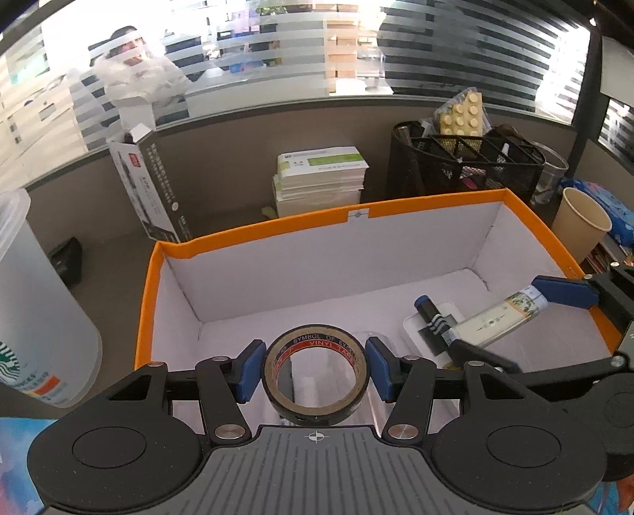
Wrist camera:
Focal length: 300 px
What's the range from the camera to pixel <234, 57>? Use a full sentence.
The distance from the camera to pixel <234, 57> is 236 millimetres.
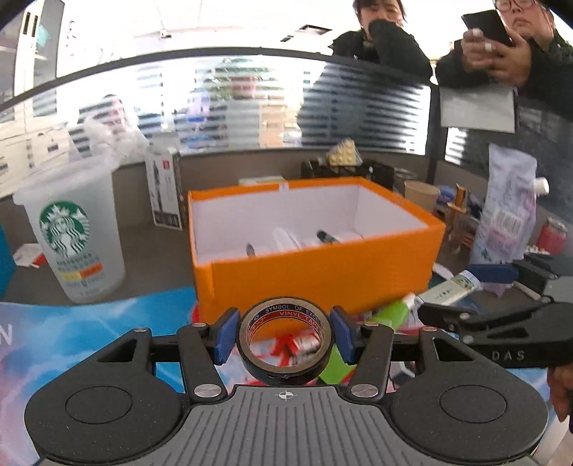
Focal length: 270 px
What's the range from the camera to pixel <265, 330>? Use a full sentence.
The distance from the camera to pixel <265, 330> is 260 millimetres.
